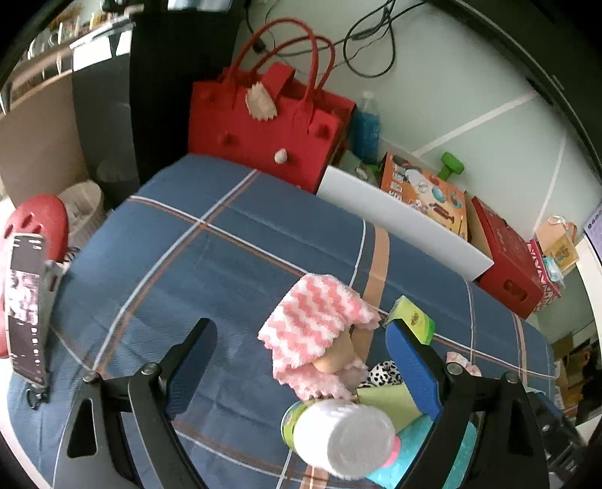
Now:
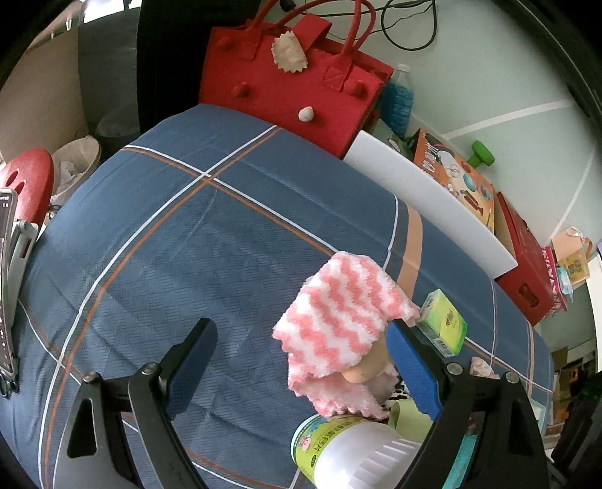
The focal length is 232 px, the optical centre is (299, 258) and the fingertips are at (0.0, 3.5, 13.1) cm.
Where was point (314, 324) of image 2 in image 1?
[286, 327]
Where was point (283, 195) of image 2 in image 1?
[265, 233]
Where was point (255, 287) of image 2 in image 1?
[247, 305]
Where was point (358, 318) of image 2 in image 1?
[321, 321]
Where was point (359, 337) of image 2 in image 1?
[322, 335]
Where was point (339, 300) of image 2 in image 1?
[307, 309]
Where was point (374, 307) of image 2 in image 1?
[338, 313]
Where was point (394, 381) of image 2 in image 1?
[366, 374]
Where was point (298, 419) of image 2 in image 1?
[285, 405]
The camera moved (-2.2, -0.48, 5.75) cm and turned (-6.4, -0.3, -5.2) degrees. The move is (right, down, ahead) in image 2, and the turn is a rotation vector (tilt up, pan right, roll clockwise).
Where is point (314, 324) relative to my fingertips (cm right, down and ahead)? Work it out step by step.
Same point in image 1: (286, 327)
Lens distortion: small
Corrected for the turn = (286, 327) rotated by (6.4, 0.3, 5.2) degrees = (283, 298)
Parallax in x = 283 − 314 = -31 px
Pixels from centre = 283 − 299 = -16 px
Depth = (focal length × move right − pixels from centre × move ahead) ÷ parallax = (232 × (-2.2) − (-16) × 5.75) ÷ (-31) = (-510.4 − (-92)) ÷ (-31) = -418.4 ÷ (-31) = 13.5 cm
Right of the camera = (x − centre x) × depth ÷ focal length = (314 − 299) × 13.5 ÷ 232 = 0.9 cm
Down from the camera = (y − centre y) × depth ÷ focal length = (324 − 258) × 13.5 ÷ 232 = 3.8 cm
Offset = (right, down, depth) − fingertips = (0.9, 3.8, 13.5) − (0.0, 3.5, 13.1) = (0.9, 0.3, 0.4) cm
Would the fingertips close on that exact spot? yes
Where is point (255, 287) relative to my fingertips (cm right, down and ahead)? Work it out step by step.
Same point in image 1: (247, 305)
Lens distortion: too large to triangulate
Estimated depth ≈ 17.4 cm
Right of the camera = (x − centre x) × depth ÷ focal length = (255 − 299) × 17.4 ÷ 232 = -3.3 cm
Down from the camera = (y − centre y) × depth ÷ focal length = (287 − 258) × 17.4 ÷ 232 = 2.2 cm
Offset = (right, down, depth) − fingertips = (-3.3, 2.2, 17.4) − (0.0, 3.5, 13.1) = (-3.3, -1.3, 4.3) cm
Would the fingertips close on that exact spot? no
